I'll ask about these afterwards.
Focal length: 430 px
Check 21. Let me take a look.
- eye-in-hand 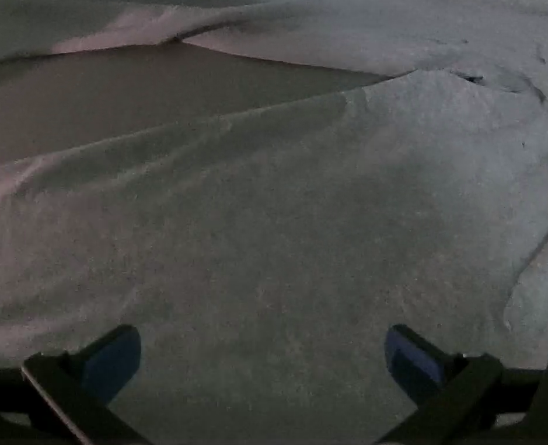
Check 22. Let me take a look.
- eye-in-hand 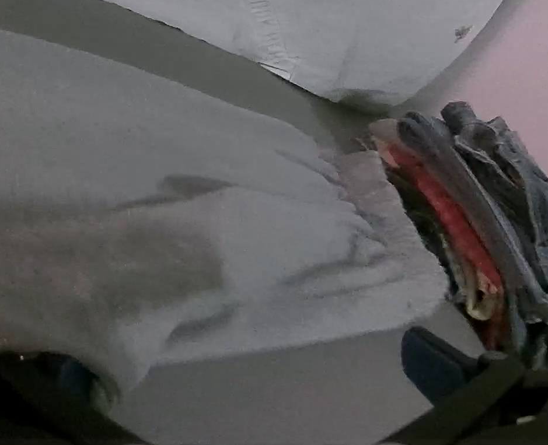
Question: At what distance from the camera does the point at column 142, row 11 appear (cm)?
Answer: 42.1 cm.

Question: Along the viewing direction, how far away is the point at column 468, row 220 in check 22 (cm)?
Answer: It's roughly 40.2 cm from the lens.

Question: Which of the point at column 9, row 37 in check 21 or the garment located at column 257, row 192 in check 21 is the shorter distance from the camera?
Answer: That would be the garment located at column 257, row 192 in check 21.

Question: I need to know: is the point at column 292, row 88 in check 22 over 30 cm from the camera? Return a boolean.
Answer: True

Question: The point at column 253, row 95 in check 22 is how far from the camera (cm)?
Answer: That's 47.6 cm.

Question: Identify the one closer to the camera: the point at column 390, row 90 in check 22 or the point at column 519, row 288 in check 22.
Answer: The point at column 519, row 288 in check 22 is in front.

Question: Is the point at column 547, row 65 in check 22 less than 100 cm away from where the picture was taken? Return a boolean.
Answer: True

